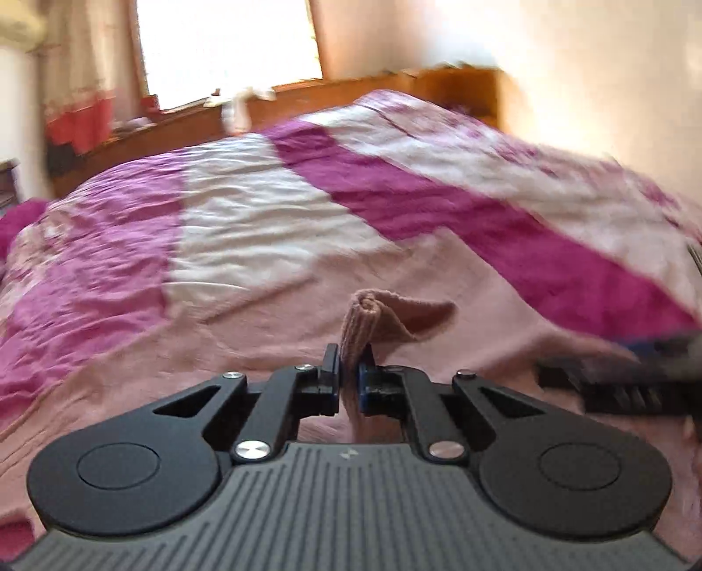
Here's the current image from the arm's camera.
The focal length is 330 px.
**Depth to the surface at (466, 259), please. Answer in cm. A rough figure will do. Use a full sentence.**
Relative to the camera, the surface at (466, 259) sits at a depth of 31 cm.

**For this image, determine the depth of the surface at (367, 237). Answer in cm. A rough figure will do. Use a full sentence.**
The surface at (367, 237) lies at roughly 41 cm from the camera.

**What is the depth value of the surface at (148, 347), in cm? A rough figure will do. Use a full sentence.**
Looking through the camera, the surface at (148, 347) is about 28 cm away.

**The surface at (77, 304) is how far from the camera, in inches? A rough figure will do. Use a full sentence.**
Measured from the camera, the surface at (77, 304) is 16 in away.

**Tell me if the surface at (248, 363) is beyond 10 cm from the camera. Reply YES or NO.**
YES

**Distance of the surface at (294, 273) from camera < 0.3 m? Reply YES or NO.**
NO

